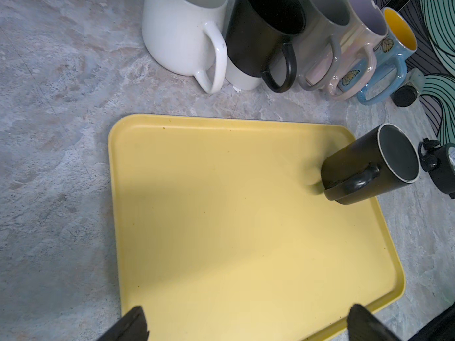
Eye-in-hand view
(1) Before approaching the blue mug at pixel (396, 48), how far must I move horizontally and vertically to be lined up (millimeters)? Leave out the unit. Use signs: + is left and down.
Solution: -244, -117
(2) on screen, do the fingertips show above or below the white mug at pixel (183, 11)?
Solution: below
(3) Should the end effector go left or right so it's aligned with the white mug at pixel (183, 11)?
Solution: left
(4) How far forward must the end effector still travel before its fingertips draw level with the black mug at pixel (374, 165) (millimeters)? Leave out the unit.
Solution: 186
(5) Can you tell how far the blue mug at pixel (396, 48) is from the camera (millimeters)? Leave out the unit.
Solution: 353
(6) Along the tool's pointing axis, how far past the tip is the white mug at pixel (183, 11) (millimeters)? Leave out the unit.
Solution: 218
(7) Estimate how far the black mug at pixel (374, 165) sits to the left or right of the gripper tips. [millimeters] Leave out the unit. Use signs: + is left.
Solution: -157
